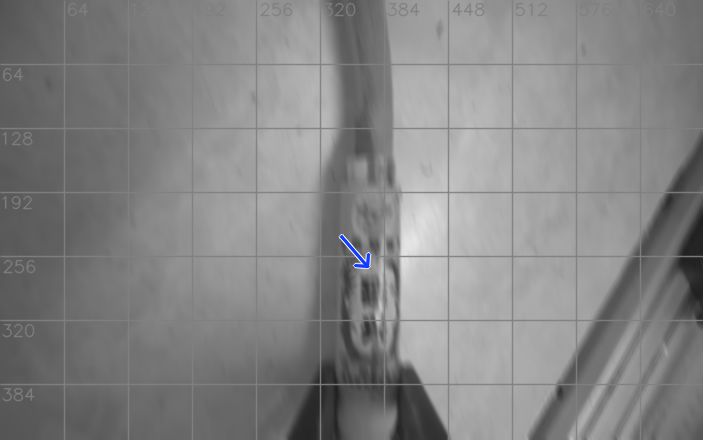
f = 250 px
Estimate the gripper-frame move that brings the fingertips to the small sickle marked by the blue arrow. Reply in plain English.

Should be 0.2 cm to the right, 4.6 cm up and 0.0 cm back.

